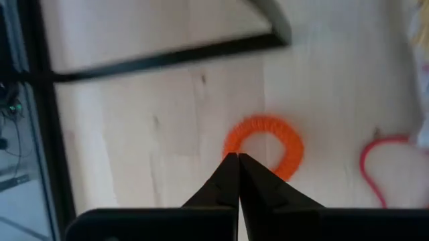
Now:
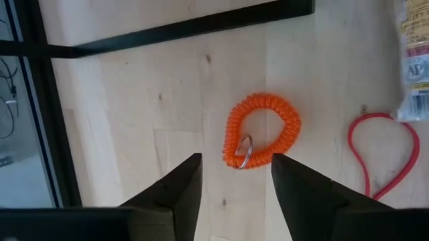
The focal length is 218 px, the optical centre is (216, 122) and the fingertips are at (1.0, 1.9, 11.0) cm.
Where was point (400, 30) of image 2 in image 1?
[413, 44]
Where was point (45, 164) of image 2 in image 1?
[44, 189]
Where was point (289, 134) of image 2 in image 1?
[291, 160]
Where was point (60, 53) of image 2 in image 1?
[62, 78]
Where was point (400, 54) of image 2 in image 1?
[415, 71]
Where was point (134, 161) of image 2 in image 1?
[130, 187]
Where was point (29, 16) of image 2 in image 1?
[35, 44]
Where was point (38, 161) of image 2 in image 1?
[38, 185]
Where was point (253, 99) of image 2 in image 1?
[251, 121]
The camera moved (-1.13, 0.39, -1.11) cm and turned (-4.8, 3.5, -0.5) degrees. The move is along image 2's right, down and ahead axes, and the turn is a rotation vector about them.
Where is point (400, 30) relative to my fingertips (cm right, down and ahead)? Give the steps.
In image 1: (413, 44)
Lens distortion: small
With the camera's turn undone = (413, 44) rotated by (4.8, -3.5, 0.5) degrees = (397, 29)
Disparity in x = 397 − 400 = -3 px, too small to triangulate
Estimated depth ≈ 9.8 cm
Right of the camera = (x − centre x) × depth ÷ focal length = (400 − 216) × 9.8 ÷ 218 = 8.3 cm
Down from the camera = (y − centre y) × depth ÷ focal length = (30 − 122) × 9.8 ÷ 218 = -4.1 cm
Offset = (right, down, depth) − fingertips = (8.3, -4.1, 9.8) − (1.0, 1.9, 11.0) = (7.3, -6.0, -1.2) cm
Is that point where the fingertips would close? no
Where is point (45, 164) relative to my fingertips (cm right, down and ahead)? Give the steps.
In image 1: (44, 189)
Lens distortion: small
With the camera's turn undone = (44, 189) rotated by (4.8, -3.5, 0.5) degrees = (25, 171)
Disparity in x = 25 − 45 = -20 px
Pixels from centre = 25 − 216 = -191 px
Depth = (focal length × move right − pixels from centre × move ahead) ÷ disparity = (218 × (-1.13) − (-191) × (-1.11)) ÷ (-20) = (-246.34 − 212.01) ÷ (-20) = -458.35 ÷ (-20) = 22.9 cm
Right of the camera ≈ -18.2 cm
Down from the camera ≈ 4.4 cm
Offset = (right, down, depth) − fingertips = (-18.2, 4.4, 22.9) − (1.0, 1.9, 11.0) = (-19.2, 2.5, 11.9) cm
Is that point where the fingertips would close? no
